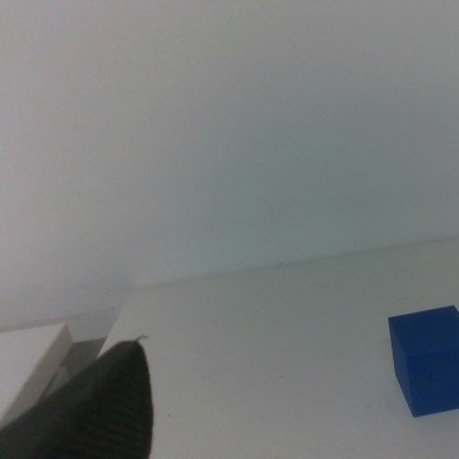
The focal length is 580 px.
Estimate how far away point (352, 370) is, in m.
0.457
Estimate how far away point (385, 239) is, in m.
0.647
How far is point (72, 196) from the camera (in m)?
0.617
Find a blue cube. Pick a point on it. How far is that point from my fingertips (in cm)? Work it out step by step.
Where the fingertips would meet: at (326, 380), depth ~ 11.9 cm
Blue cube: at (437, 361), depth ~ 37.5 cm
Ahead = object depth - fingertip depth = 37.5 - 11.9 = 25.6 cm
Right of the fingertips ~ 8.1 cm
Down from the fingertips ~ 5.4 cm
Total distance = sqrt(ahead**2 + right**2 + down**2) = sqrt(25.6**2 + 8.1**2 + 5.4**2) = 27.4 cm
